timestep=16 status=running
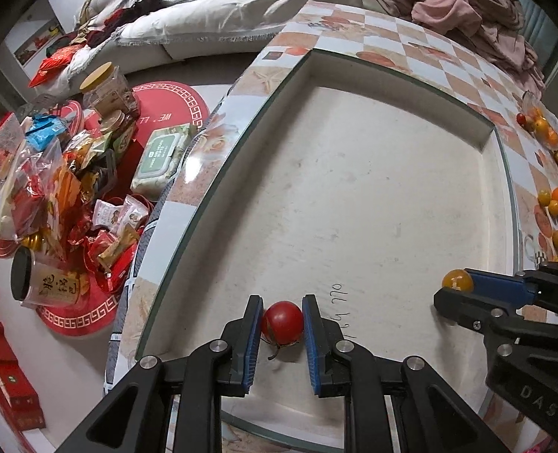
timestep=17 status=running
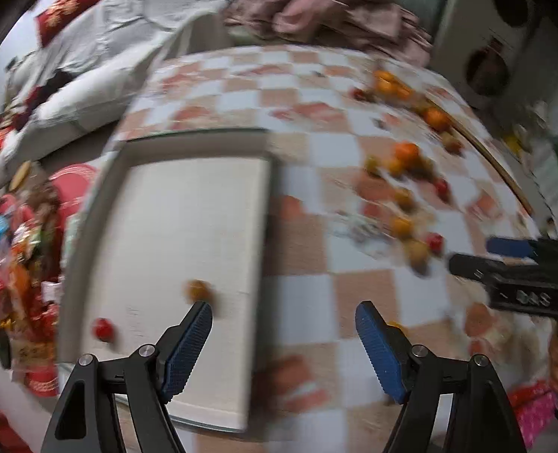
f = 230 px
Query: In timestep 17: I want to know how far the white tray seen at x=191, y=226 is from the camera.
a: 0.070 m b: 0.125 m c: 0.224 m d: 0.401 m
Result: c
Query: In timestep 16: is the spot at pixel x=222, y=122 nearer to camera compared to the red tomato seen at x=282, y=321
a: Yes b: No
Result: b
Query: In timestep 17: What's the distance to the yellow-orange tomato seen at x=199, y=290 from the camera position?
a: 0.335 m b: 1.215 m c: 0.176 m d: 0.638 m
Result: c
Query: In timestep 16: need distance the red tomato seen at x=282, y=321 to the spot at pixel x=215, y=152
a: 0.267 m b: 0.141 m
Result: b
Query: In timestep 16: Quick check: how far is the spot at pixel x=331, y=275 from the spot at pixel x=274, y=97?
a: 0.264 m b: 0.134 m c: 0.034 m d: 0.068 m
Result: b
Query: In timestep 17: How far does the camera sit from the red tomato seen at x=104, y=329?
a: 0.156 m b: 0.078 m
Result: a
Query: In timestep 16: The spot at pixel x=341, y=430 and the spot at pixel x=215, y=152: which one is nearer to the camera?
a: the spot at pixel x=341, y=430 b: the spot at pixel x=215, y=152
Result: a
